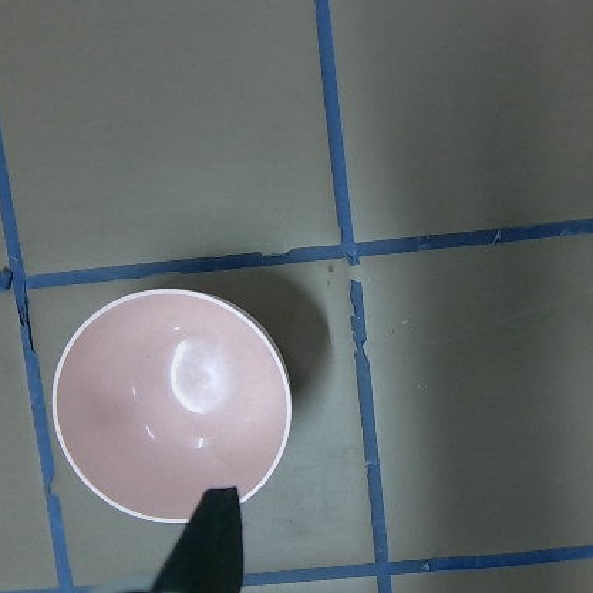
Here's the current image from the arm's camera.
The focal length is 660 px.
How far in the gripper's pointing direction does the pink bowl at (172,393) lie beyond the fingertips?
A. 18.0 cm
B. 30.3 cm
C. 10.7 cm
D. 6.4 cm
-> B.
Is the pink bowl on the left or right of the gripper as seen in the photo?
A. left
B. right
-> A.
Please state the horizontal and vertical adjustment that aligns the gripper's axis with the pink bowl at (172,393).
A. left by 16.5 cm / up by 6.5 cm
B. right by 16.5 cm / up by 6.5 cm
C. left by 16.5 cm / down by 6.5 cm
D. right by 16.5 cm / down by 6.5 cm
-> C.
